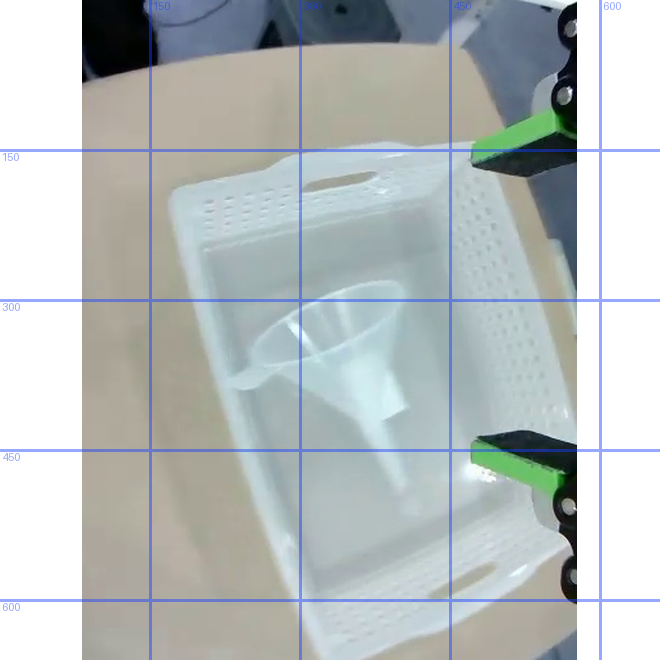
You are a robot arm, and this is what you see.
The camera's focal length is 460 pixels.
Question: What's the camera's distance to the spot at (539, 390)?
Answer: ~0.300 metres

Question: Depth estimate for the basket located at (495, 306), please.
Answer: ~0.323 metres

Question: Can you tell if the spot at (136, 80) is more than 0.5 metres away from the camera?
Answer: nope

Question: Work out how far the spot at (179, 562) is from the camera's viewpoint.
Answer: ~0.279 metres

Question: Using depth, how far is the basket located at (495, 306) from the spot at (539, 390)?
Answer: ~0.068 metres

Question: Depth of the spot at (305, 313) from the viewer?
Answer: ~0.324 metres

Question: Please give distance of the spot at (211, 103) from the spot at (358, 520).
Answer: ~0.335 metres

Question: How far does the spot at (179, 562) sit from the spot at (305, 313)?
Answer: ~0.195 metres

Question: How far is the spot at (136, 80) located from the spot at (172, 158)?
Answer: ~0.087 metres

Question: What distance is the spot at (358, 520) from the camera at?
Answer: ~0.311 metres

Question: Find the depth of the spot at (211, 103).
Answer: ~0.331 metres

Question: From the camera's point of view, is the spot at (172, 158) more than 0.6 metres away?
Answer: nope

